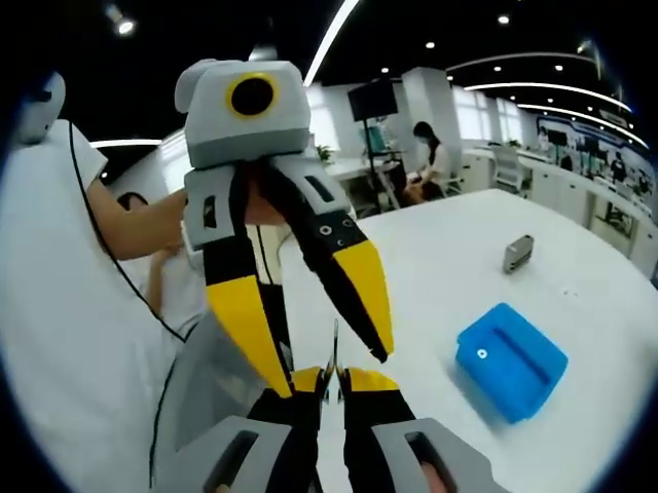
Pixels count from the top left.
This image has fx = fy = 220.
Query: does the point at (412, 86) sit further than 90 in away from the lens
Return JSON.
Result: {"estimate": true}
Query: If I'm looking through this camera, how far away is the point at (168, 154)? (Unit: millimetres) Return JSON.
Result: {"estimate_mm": 3084}
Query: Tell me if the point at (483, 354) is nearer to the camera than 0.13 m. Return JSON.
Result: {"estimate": false}
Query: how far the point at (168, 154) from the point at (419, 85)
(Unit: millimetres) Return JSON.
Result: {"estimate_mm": 5035}
